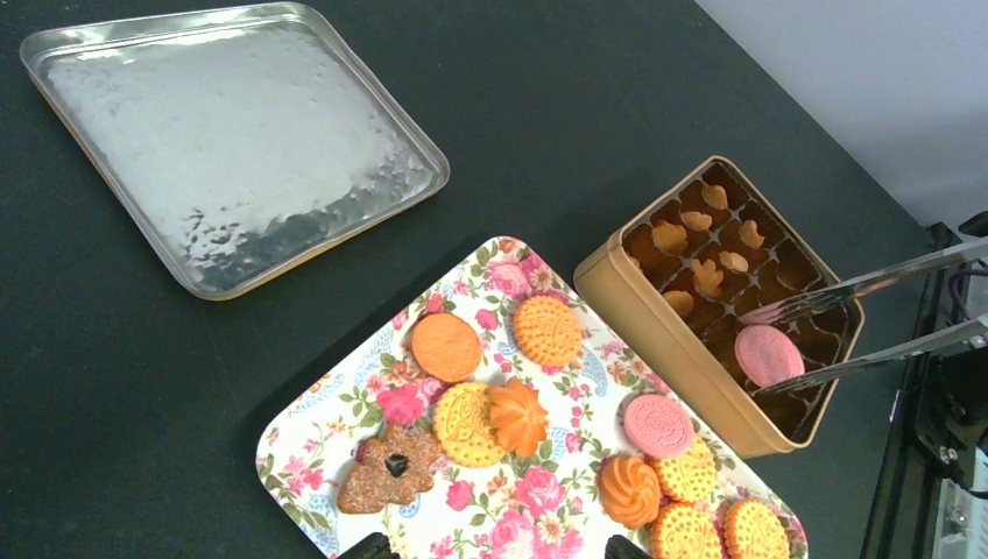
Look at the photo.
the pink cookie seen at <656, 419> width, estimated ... 46 mm
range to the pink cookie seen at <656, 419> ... 328 mm
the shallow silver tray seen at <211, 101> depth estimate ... 314 mm
